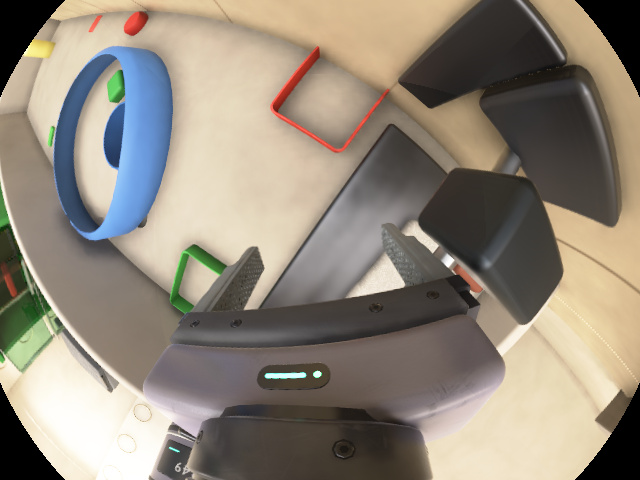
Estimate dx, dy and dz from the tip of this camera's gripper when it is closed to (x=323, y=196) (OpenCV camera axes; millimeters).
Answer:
(4, -62, 78)

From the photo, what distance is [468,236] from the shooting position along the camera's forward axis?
0.242ft

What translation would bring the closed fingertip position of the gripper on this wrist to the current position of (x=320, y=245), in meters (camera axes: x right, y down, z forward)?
(0.000, 0.000, 0.087)

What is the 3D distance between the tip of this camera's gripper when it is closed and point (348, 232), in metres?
0.09

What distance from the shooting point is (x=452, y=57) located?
77 mm

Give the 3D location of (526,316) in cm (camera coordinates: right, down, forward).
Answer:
(11.9, 4.4, 7.4)

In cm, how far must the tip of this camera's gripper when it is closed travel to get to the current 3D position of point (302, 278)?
11.8

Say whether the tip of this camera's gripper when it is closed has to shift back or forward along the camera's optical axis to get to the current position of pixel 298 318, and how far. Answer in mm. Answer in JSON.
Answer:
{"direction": "back", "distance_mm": 117}

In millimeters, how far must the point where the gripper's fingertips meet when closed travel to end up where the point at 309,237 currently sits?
87

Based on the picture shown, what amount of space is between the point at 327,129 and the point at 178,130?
215 mm

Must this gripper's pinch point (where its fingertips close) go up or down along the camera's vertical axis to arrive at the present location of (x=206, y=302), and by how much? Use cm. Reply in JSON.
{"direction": "down", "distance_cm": 2.9}

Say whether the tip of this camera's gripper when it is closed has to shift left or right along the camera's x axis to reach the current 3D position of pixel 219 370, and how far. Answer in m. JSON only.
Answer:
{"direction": "left", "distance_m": 0.029}

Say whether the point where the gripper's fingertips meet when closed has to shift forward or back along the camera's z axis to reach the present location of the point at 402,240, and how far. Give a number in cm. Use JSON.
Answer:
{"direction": "back", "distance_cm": 5.0}

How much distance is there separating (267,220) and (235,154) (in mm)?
99

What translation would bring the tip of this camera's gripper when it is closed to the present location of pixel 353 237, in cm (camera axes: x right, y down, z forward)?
(4.3, -1.0, 8.2)

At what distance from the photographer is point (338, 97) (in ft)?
0.71

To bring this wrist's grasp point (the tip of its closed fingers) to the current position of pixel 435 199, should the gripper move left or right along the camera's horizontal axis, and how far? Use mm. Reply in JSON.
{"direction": "right", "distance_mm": 69}

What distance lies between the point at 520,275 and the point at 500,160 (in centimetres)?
9.8

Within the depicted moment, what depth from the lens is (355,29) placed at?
0.11 metres

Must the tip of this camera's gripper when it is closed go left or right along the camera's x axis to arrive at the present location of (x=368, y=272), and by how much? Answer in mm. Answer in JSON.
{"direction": "right", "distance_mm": 64}
